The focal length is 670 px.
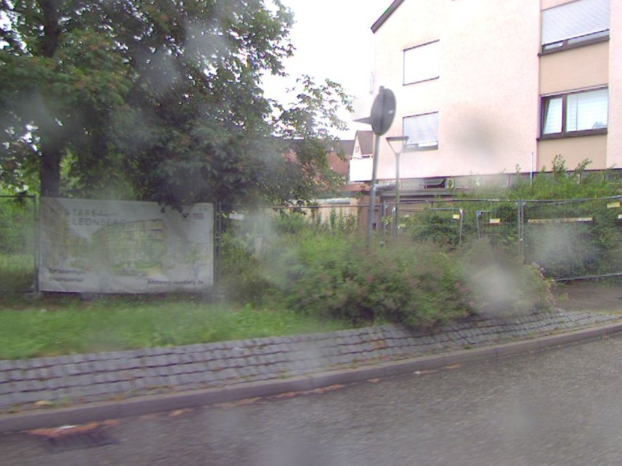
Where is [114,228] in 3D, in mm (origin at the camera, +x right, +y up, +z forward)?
(-3846, 92, 12657)

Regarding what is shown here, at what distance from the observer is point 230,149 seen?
36.0 feet

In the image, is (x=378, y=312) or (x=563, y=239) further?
(x=563, y=239)

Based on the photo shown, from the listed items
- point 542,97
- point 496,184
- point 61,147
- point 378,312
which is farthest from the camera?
point 542,97

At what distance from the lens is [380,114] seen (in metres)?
8.74

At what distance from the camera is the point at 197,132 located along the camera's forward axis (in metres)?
11.6

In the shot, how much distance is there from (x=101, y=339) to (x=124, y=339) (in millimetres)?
208

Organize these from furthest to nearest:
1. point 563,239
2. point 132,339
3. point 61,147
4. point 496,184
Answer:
point 496,184 → point 563,239 → point 61,147 → point 132,339

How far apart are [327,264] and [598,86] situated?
54.2 ft

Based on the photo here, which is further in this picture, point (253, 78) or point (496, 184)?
point (496, 184)

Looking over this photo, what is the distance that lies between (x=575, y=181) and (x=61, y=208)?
44.8 ft

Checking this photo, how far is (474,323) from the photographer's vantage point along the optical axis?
893 centimetres

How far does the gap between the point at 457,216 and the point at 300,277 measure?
11.3 m

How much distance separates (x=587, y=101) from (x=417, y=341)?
1665cm

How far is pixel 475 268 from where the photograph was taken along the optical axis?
8.65 m

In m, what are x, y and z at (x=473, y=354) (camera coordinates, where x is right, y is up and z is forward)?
(1.92, -1.40, 8.26)

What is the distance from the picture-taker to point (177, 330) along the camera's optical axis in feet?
21.4

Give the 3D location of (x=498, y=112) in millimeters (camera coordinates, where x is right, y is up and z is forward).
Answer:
(6536, 4089, 24363)

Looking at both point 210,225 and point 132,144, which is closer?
point 132,144

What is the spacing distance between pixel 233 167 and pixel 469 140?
640 inches

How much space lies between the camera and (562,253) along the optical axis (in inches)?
687

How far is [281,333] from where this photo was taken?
717cm

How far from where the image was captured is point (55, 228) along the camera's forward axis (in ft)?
40.6
